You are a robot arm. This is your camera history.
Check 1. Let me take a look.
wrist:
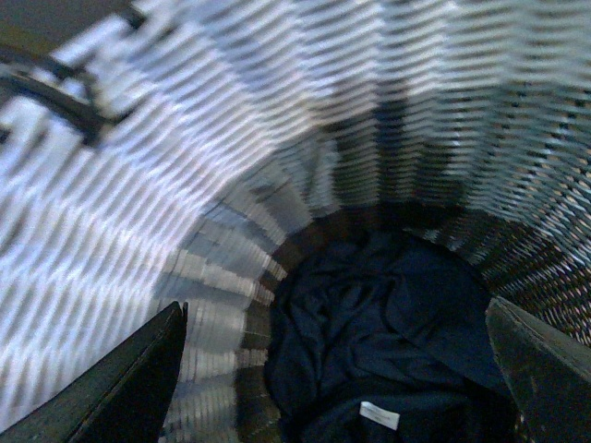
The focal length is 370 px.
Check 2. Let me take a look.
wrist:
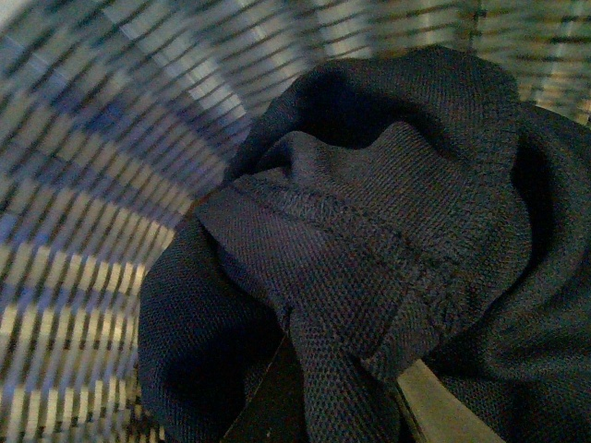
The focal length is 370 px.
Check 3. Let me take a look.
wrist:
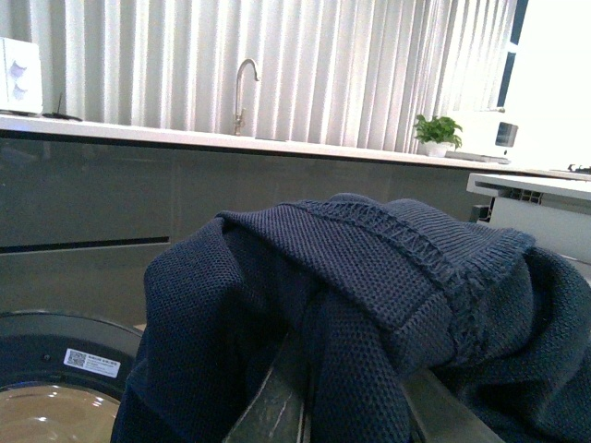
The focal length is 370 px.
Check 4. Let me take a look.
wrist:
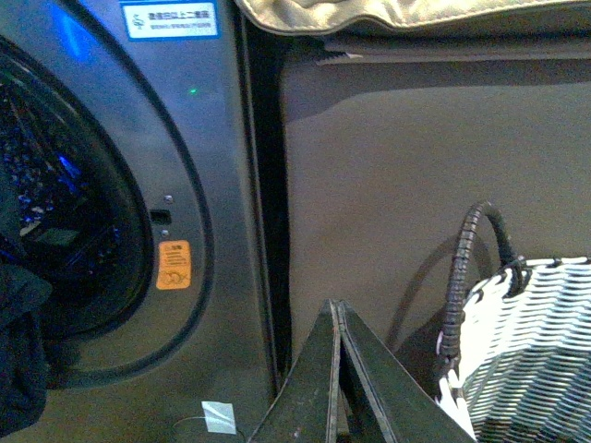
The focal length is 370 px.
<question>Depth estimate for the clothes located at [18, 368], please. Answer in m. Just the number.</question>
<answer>0.389</answer>
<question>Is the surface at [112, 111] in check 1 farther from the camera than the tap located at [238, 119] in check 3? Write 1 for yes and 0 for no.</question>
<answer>0</answer>
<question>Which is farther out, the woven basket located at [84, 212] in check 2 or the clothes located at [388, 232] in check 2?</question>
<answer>woven basket</answer>
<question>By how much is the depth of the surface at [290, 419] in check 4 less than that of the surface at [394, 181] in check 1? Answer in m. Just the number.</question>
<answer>0.258</answer>
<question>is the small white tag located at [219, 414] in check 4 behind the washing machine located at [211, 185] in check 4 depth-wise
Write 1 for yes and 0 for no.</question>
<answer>1</answer>
